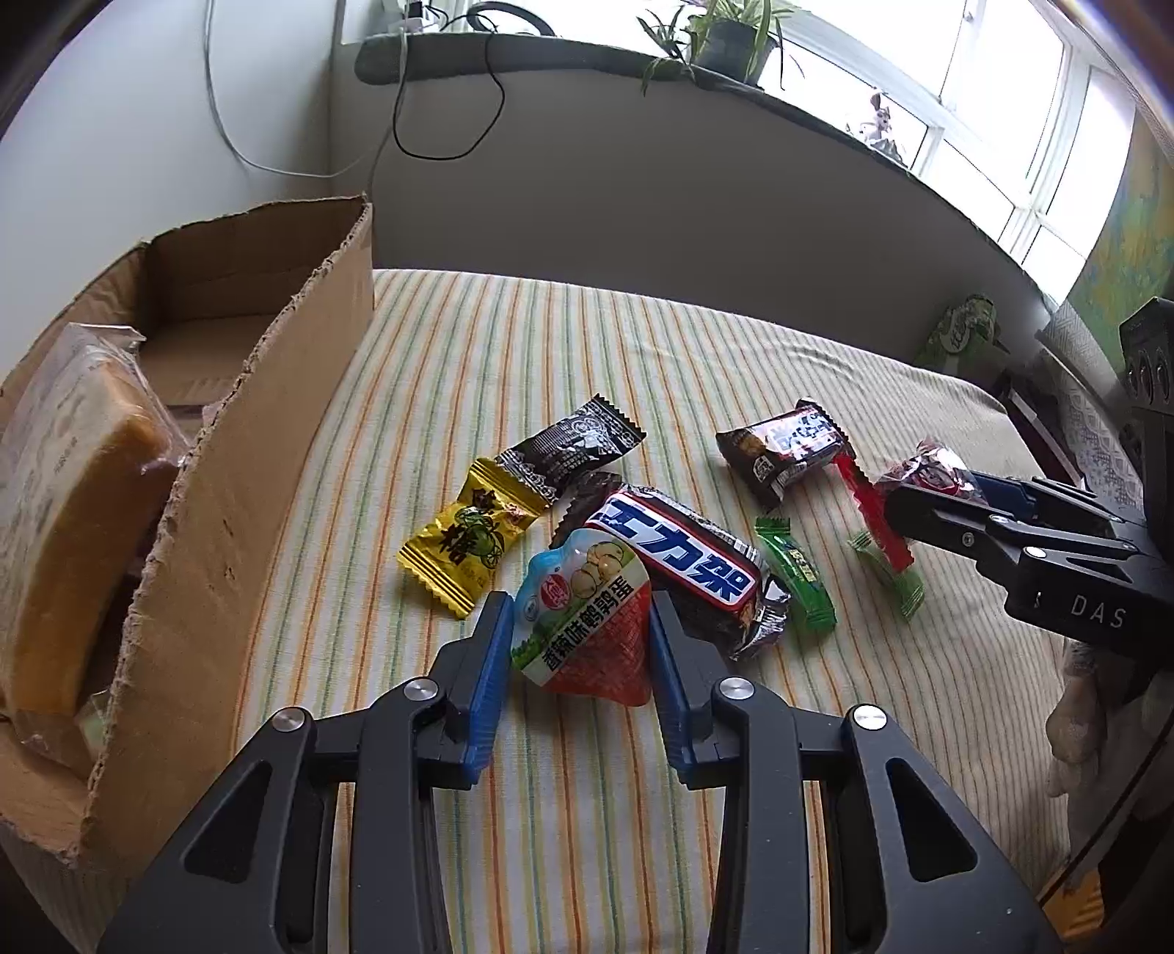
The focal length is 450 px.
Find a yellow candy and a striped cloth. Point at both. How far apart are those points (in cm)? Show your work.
Yellow candy: pixel (454, 555), depth ≈ 12.9 cm
Striped cloth: pixel (577, 846), depth ≈ 8.7 cm
Gap in the image plane ≈ 7.9 cm
Depth gap = 12.9 - 8.7 = 4.2 cm
Straight-line distance = √(gap in the image plane² + depth gap²) = √(7.9² + 4.2²) = 8.9 cm
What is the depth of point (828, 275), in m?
0.608
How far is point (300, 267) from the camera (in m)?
0.179
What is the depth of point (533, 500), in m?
0.146
